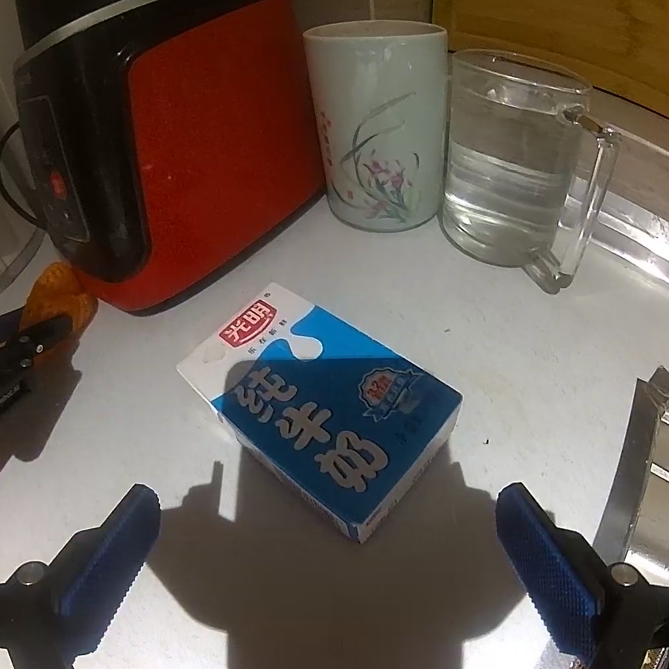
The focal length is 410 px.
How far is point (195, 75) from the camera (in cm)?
16.3
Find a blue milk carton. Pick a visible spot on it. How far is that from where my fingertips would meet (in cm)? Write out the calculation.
Where the fingertips would meet: at (330, 484), depth ≈ 12.9 cm
Blue milk carton: at (325, 405), depth ≈ 14.8 cm
Forward = object depth - fingertip depth = 14.8 - 12.9 = 1.9 cm
Right of the fingertips ≈ -0.2 cm
Down from the fingertips ≈ -2.5 cm
Distance = √(forward² + right² + down²) = √(1.9² + (-0.2)² + (-2.5)²) = 3.1 cm
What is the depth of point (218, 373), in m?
0.163
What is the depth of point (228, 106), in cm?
18.9
